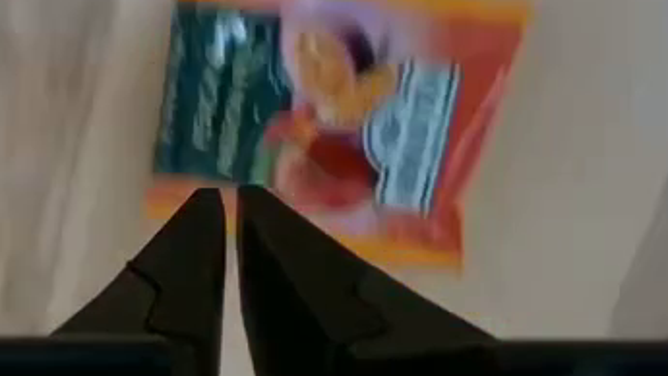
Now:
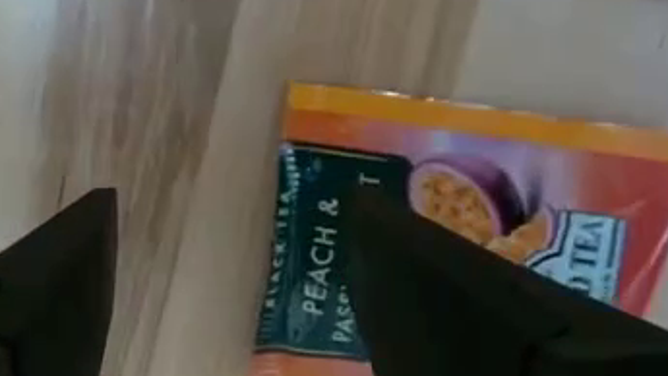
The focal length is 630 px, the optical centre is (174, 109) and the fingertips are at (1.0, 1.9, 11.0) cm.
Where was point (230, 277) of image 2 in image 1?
[135, 120]
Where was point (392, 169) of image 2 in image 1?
[268, 24]
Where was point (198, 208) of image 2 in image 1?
[110, 59]
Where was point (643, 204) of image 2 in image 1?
[476, 55]
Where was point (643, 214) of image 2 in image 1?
[476, 63]
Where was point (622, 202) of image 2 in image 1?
[458, 53]
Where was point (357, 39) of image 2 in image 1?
out of view
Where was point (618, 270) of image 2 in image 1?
[454, 114]
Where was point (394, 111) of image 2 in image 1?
out of view
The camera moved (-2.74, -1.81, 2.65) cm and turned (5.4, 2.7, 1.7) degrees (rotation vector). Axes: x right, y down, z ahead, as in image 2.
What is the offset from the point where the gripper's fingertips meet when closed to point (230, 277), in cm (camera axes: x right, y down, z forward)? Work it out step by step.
In image 1: (135, 120)
Lens distortion: small
With the camera's turn undone = (135, 120) rotated by (-5.4, -2.7, -1.7) degrees = (106, 181)
Shift in x = 106 - 230 = -124 px
Pixels from centre = 106 - 174 = -68 px
Depth = (focal length * move right - pixels from centre * move ahead) / shift = (630 * (-2.74) - (-68) * 2.65) / (-124) = (-1726.2 - (-180.2)) / (-124) = -1546 / (-124) = 12.5 cm
Right of the camera = (x - centre x) * depth / focal length = (230 - 174) * 12.5 / 630 = 1.1 cm
Down from the camera = (y - centre y) * depth / focal length = (277 - 109) * 12.5 / 630 = 3.3 cm
Offset = (right, down, depth) - fingertips = (1.1, 3.3, 12.5) - (1.0, 1.9, 11.0) = (0.1, 1.4, 1.5) cm
Between the fingers? no
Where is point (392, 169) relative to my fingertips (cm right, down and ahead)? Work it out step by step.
In image 1: (268, 24)
Lens distortion: small
With the camera's turn undone = (268, 24) rotated by (-5.4, -2.7, -1.7) degrees = (236, 82)
Shift in x = 236 - 392 = -156 px
Pixels from centre = 236 - 174 = 62 px
Depth = (focal length * move right - pixels from centre * move ahead) / shift = (630 * (-2.74) - 62 * 2.65) / (-156) = (-1726.2 - 164.3) / (-156) = -1890.5 / (-156) = 12.1 cm
Right of the camera = (x - centre x) * depth / focal length = (392 - 174) * 12.1 / 630 = 4.2 cm
Down from the camera = (y - centre y) * depth / focal length = (169 - 109) * 12.1 / 630 = 1.2 cm
Offset = (right, down, depth) - fingertips = (4.2, 1.2, 12.1) - (1.0, 1.9, 11.0) = (3.2, -0.7, 1.1) cm
Between the fingers? maybe
